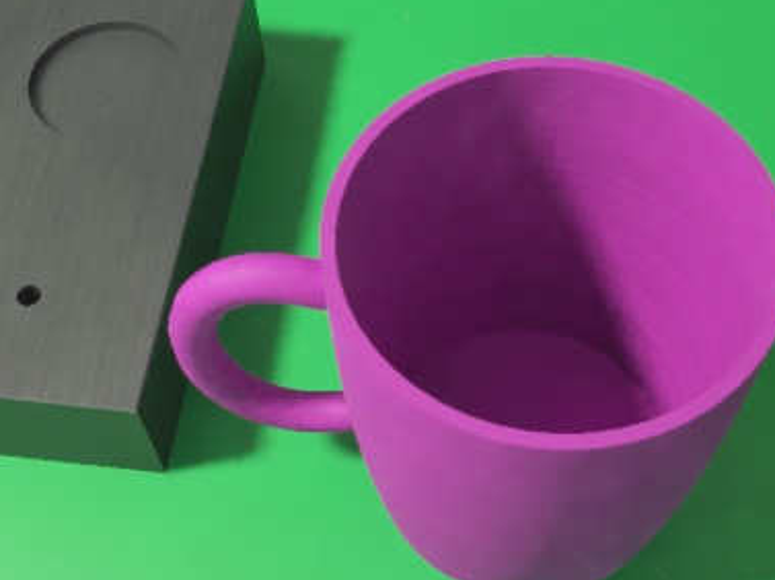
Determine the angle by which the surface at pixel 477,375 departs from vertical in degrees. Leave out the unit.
90
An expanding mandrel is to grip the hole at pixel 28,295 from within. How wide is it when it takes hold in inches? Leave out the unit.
0.2
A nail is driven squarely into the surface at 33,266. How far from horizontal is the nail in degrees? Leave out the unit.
90
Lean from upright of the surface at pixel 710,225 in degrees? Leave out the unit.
1
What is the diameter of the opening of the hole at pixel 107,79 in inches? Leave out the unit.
1.7
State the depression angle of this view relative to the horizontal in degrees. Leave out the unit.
58
